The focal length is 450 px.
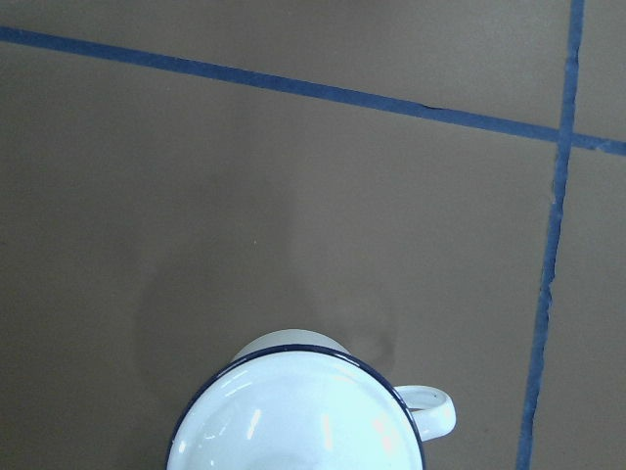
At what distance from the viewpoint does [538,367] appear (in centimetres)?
30.1

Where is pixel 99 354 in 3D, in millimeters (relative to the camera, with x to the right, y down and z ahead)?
(-134, 73, 285)

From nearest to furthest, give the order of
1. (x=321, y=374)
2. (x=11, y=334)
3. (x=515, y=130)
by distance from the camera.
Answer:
(x=321, y=374), (x=11, y=334), (x=515, y=130)

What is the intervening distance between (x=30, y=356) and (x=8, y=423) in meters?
0.042

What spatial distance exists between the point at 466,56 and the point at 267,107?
0.141 meters

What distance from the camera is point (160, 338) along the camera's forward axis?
0.945ft

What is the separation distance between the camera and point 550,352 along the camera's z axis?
30.2 centimetres

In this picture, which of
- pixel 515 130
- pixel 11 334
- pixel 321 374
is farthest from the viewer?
pixel 515 130

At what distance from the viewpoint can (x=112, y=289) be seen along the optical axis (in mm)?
288

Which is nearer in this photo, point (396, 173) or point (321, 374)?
point (321, 374)

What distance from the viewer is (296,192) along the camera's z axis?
0.299 meters

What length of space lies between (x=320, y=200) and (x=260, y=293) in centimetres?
7.2

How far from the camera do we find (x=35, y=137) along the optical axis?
0.291 m

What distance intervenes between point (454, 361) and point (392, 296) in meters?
0.059

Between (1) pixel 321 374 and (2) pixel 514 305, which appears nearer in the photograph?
(1) pixel 321 374

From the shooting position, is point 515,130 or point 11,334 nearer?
point 11,334

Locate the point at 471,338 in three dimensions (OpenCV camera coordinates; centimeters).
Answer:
(10.4, 6.6, 30.0)

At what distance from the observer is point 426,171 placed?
1.001 feet

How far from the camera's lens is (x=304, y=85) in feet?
0.997

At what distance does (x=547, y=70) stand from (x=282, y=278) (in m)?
0.233

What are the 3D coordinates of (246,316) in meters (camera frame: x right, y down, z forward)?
(-0.043, 0.051, 0.292)

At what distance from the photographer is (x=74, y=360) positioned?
0.284m

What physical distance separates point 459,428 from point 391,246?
0.126m
